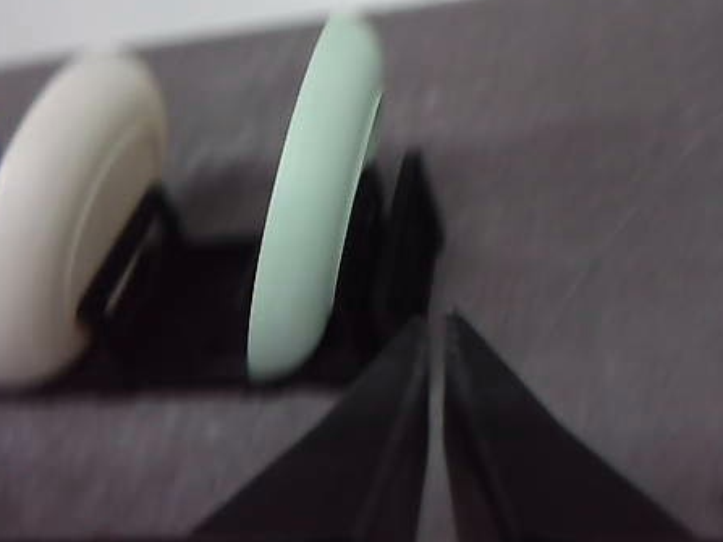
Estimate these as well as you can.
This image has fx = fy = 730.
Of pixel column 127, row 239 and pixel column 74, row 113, pixel column 127, row 239 is lower.
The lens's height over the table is 0.338 m.
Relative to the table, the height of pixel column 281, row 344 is 0.091 m.
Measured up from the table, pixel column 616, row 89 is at 0.000 m.
